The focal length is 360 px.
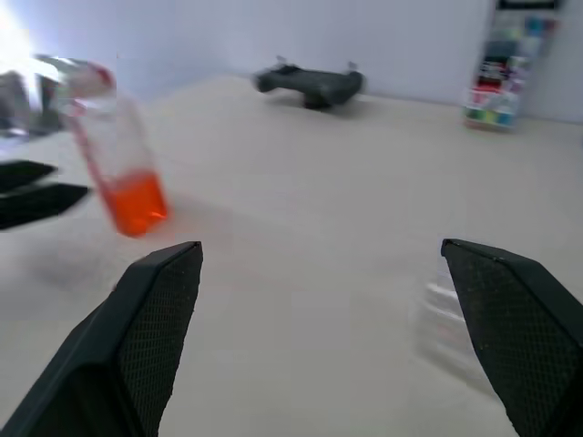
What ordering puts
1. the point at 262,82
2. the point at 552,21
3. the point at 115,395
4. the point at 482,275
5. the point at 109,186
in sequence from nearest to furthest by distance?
the point at 115,395 < the point at 482,275 < the point at 109,186 < the point at 552,21 < the point at 262,82

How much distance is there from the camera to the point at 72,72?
30.0cm

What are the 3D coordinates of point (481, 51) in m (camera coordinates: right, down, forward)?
(0.285, -0.250, 0.519)

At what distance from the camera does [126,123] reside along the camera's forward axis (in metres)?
0.338

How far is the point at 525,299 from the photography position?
68 millimetres

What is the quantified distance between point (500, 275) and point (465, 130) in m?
0.552

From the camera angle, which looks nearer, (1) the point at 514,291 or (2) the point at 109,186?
(1) the point at 514,291

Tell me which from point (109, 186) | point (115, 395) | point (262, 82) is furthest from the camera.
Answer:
point (262, 82)

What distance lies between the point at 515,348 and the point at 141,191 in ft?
1.157

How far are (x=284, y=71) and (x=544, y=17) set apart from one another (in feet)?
1.341

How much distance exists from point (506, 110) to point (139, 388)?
597 millimetres

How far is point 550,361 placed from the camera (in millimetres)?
62

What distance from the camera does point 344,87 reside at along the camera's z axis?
57.4 centimetres

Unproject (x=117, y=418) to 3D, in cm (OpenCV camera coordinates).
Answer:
(-2.8, 3.3, 6.0)

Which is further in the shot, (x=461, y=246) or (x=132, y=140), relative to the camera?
(x=132, y=140)

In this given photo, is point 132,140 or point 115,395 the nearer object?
point 115,395

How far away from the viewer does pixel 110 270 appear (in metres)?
0.350

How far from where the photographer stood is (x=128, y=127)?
0.342 metres

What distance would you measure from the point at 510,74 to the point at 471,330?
54.6 cm

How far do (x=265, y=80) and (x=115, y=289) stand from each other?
0.667 meters

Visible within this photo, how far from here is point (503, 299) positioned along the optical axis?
75mm

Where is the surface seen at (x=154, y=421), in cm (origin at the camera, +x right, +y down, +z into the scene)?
(-2.5, 3.8, 6.8)

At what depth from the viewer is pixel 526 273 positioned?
0.236 feet
